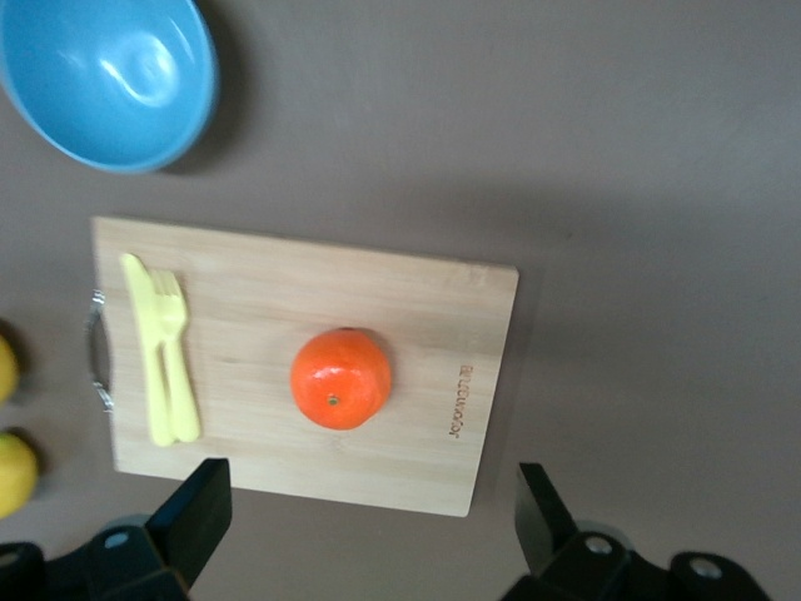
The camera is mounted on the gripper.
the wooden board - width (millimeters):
326
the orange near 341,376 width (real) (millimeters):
73
